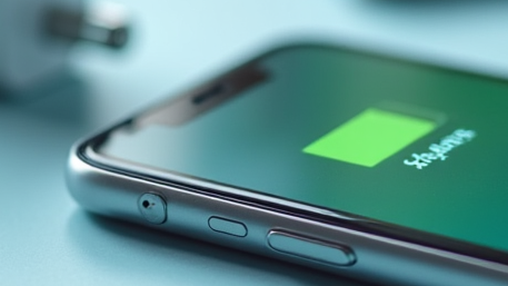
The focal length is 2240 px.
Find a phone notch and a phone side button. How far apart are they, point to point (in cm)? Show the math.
Phone notch: at (205, 97), depth ≈ 34.2 cm
Phone side button: at (310, 248), depth ≈ 30.8 cm
Offset across the image ≈ 2.6 cm
Depth offset = 34.2 - 30.8 = 3.4 cm
Distance = sqrt(offset across the image^2 + depth offset^2) = sqrt(2.6^2 + 3.4^2) = 4.3 cm
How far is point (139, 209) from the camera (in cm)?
31.9
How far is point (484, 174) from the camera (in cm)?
31.8
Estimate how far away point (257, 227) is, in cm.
31.1
